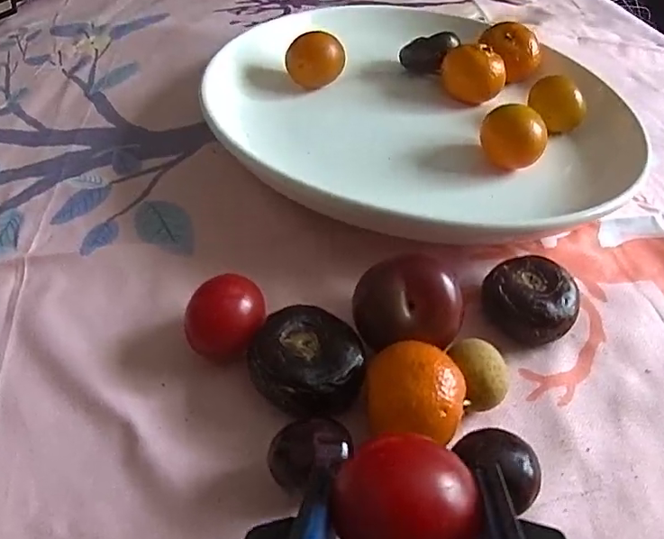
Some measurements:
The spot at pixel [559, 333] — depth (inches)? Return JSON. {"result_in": 8.2}
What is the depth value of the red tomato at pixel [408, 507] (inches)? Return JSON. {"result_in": 3.9}
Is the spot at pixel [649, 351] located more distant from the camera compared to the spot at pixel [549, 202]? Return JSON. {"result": false}
